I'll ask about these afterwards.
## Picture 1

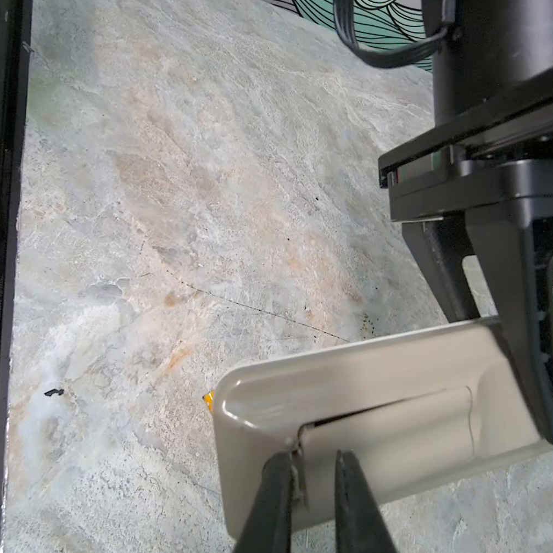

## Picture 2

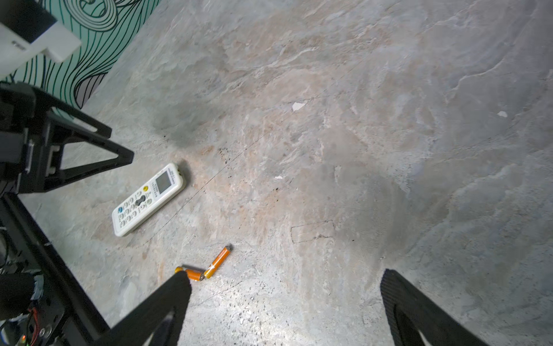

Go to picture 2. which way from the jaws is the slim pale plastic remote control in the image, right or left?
left

